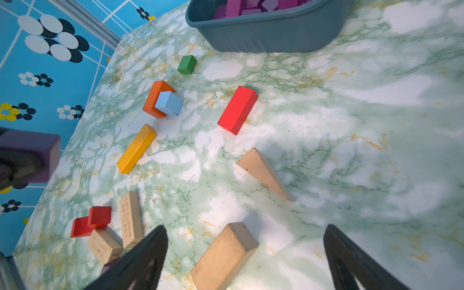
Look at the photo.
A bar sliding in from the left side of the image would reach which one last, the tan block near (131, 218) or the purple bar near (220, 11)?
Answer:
The purple bar.
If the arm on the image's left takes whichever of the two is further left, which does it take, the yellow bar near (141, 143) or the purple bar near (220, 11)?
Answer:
The yellow bar.
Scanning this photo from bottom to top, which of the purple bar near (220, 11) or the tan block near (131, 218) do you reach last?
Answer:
The purple bar.
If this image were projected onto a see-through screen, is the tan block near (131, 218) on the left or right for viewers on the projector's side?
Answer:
Left.
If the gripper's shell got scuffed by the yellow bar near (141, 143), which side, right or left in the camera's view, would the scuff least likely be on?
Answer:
Right.
